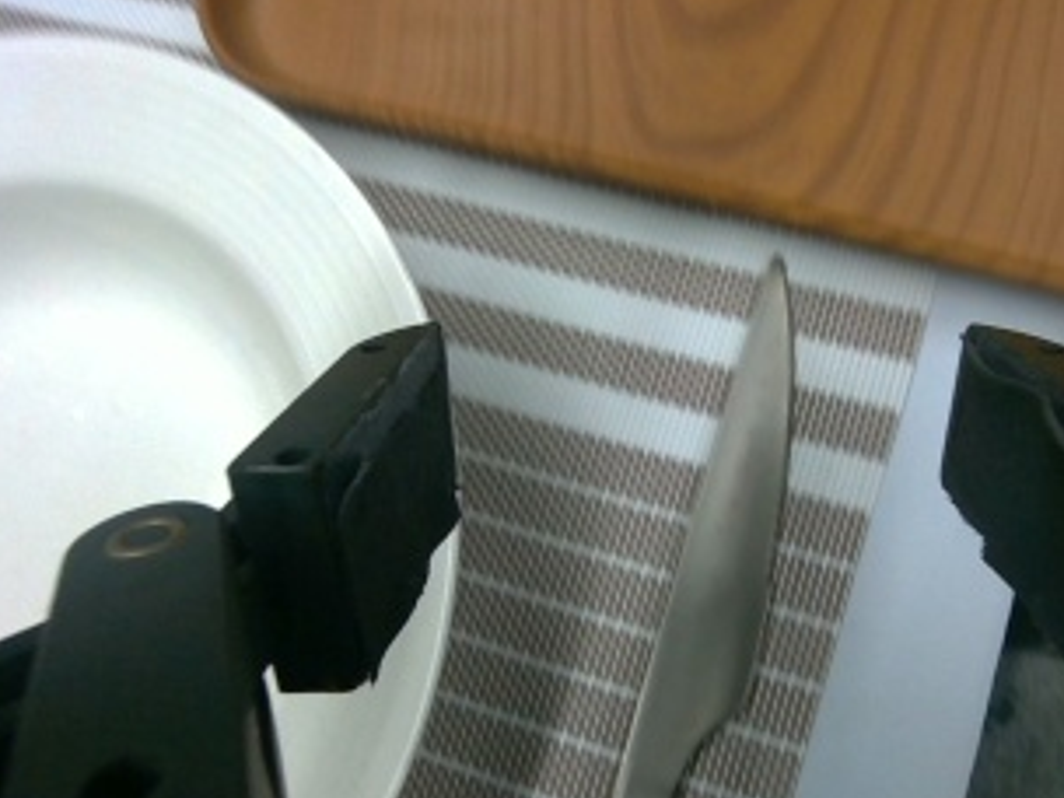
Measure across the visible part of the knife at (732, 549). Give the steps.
Physical span: about 1.8 cm
Edges: (686, 536), (771, 560)
Span in the image = sqrt((771 - 686)^2 + (560 - 536)^2) = 88 px
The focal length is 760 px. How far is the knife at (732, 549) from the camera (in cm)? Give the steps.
Depth = focal length * physical span / span in the image = 760 * 1.8 / 88 = 15.5 cm
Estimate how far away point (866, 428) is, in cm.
16.4
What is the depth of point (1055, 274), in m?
0.157
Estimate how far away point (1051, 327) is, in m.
0.165
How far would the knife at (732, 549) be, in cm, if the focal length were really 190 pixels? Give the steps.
Depth = focal length * physical span / span in the image = 190 * 1.8 / 88 = 3.9 cm
